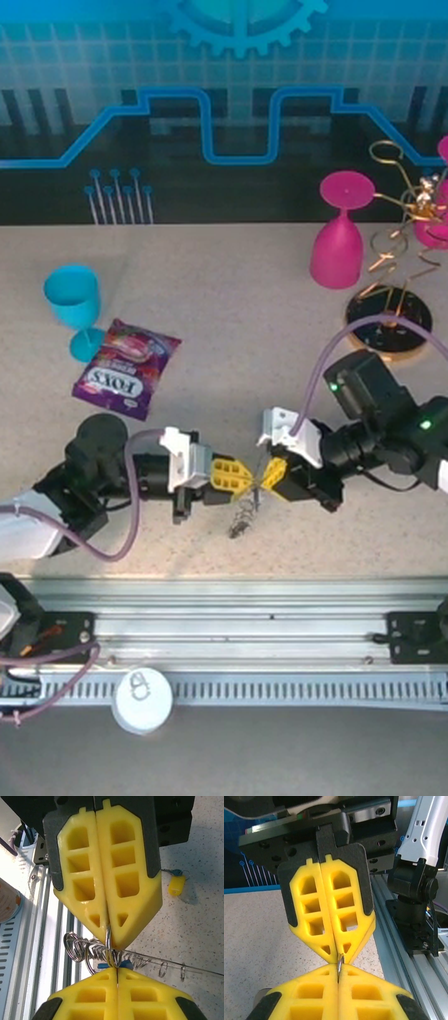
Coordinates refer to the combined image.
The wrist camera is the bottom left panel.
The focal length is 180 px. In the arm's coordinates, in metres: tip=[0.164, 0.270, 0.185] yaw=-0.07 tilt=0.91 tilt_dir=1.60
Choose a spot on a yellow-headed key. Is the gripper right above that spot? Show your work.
Yellow-headed key: pixel (176, 884)
Spot straight below the gripper: (135, 988)
Gap right in the image ≈ 0.075 m
Gap up in the image ≈ 0.154 m
Image right, in the arm's axes = (cos(yaw), sin(yaw)) = (cos(-0.07), sin(-0.07)) = (0.998, -0.070)
Image up, in the arm's axes = (-sin(yaw), cos(yaw)) = (0.070, 0.998)
Move = gap right × image right + gap up × image up = 0.075 × (0.998, -0.070) + 0.154 × (0.070, 0.998) = (0.086, 0.148) m
Target = tip + move = (0.164, 0.270) + (0.086, 0.148) = (0.250, 0.418) m
Distance to move = √(0.086² + 0.148²) = 0.171 m
Lined up (within 0.02 m)? 0.171 ≥ 0.02, so no
